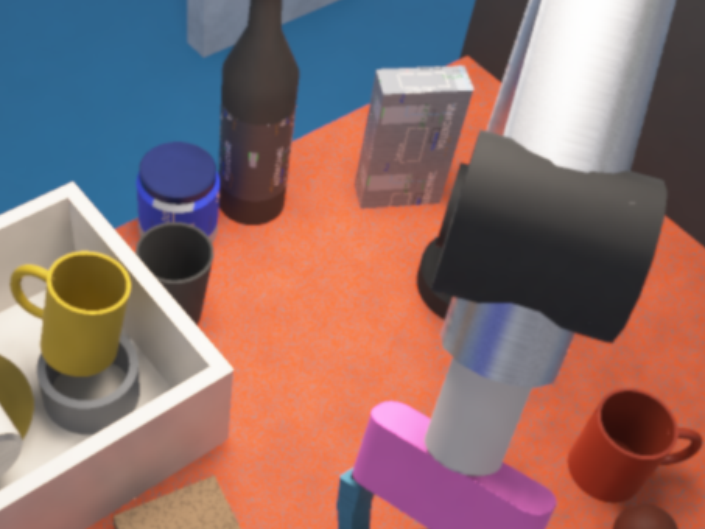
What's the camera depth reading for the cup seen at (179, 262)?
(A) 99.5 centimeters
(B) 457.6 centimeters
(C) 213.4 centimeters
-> A
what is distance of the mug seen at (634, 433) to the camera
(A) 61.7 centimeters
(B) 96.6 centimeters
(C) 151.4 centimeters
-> B
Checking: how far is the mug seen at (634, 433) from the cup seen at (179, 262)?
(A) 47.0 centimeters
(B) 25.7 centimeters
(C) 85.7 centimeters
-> A
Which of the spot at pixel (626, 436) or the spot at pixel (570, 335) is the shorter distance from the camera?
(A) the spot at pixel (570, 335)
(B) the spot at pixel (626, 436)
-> A
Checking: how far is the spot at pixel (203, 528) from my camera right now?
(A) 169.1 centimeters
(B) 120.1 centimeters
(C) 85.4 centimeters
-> C
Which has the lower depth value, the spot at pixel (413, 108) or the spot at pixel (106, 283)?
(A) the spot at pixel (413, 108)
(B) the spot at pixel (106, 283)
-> B
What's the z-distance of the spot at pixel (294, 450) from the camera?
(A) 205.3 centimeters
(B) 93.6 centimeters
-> B
